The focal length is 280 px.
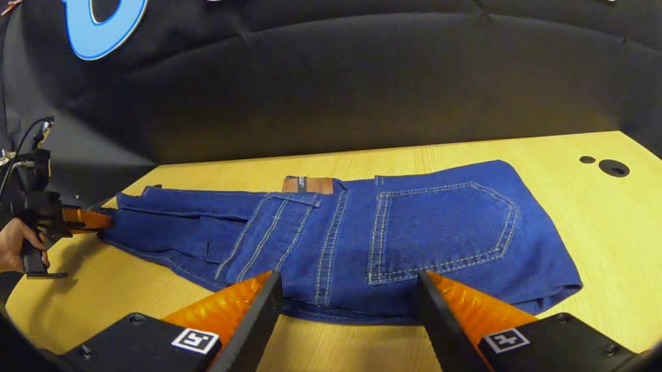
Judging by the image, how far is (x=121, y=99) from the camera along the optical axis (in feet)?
1.55

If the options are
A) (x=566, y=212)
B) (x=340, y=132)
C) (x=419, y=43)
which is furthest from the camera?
(x=340, y=132)

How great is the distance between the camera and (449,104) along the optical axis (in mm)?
375

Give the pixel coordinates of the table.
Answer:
[642,230]

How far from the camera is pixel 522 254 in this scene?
0.571ft

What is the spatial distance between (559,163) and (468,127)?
6.73 inches

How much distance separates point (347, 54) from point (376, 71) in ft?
0.17

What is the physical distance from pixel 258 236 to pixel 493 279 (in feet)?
0.76

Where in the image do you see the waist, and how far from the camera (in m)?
(340,310), 0.196 m

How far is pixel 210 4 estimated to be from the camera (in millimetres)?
296

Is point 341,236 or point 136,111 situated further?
point 136,111

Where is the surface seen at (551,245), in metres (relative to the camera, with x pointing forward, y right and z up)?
(0.170, 0.189, -0.065)

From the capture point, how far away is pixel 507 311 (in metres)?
0.09

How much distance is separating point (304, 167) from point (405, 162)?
0.18 metres

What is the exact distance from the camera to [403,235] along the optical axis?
23.5 centimetres

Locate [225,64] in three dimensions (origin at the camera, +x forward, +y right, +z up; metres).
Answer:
(0.389, -0.184, 0.229)

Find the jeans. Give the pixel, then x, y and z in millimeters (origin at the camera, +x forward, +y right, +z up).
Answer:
(390, 235), at (240, 54, -52)

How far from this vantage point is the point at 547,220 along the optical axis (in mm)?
193

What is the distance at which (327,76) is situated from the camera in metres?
0.38

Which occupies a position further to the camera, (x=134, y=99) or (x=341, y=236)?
(x=134, y=99)
